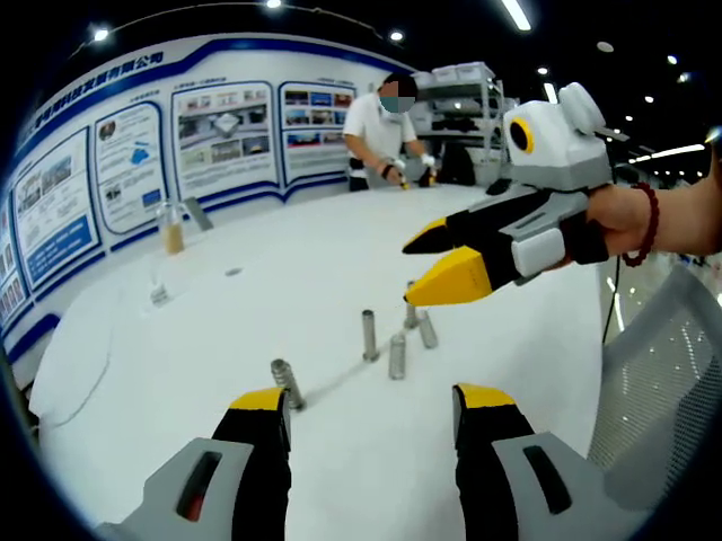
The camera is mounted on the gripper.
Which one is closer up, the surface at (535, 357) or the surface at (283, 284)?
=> the surface at (535, 357)
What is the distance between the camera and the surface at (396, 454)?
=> ~142 millimeters
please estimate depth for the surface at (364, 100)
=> ~1193 millimeters
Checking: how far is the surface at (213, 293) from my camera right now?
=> ~368 millimeters
